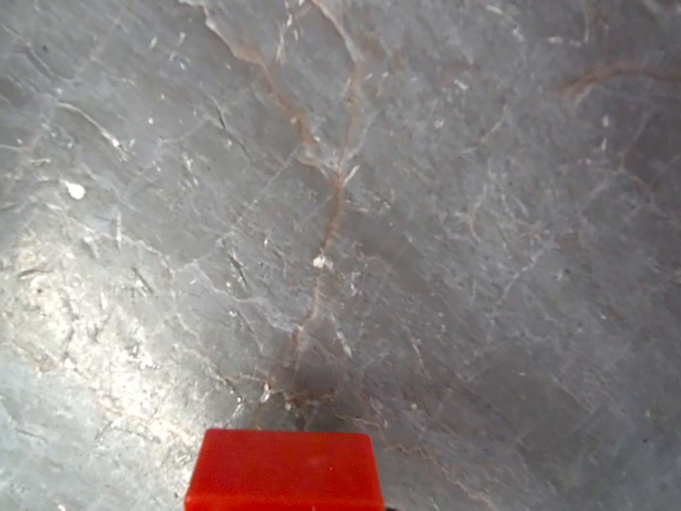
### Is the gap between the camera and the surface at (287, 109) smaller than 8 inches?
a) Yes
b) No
a

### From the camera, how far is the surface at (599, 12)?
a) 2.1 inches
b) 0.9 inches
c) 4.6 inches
c

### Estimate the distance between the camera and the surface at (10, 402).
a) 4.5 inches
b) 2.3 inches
a

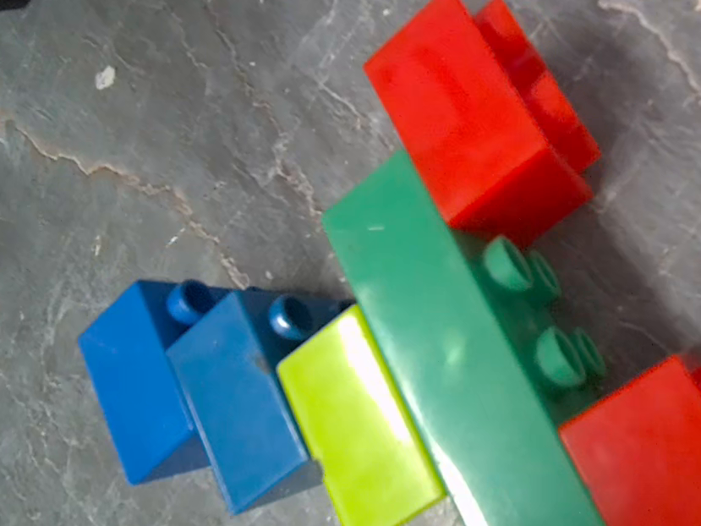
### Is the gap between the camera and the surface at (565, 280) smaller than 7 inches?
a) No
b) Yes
b

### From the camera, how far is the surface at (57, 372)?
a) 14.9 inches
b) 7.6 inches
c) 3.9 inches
b

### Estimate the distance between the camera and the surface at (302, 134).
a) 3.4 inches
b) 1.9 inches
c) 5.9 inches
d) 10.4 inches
c

